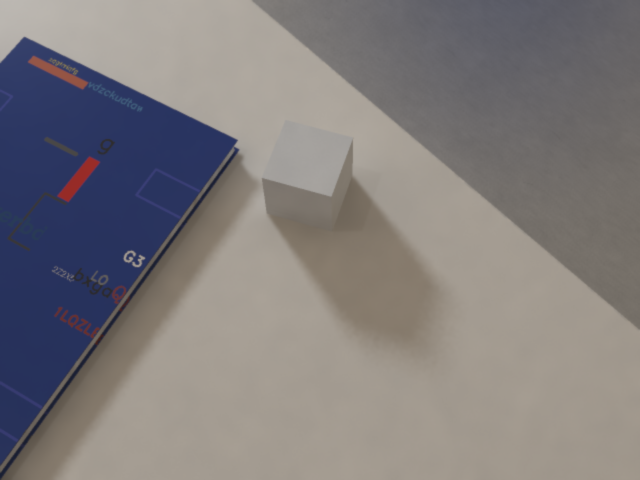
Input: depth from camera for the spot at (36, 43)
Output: About 48.9 centimeters from the camera.
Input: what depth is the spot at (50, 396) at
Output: The depth is 40.1 centimeters.
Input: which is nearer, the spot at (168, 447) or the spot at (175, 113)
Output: The closer one is the spot at (168, 447).
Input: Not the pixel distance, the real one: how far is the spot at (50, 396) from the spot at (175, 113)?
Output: ~15.1 centimeters
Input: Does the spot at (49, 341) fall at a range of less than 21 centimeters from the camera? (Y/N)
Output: N.
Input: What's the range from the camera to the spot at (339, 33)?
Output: 159.8 centimeters from the camera.
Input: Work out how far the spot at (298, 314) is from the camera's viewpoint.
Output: Its depth is about 42.7 centimeters.
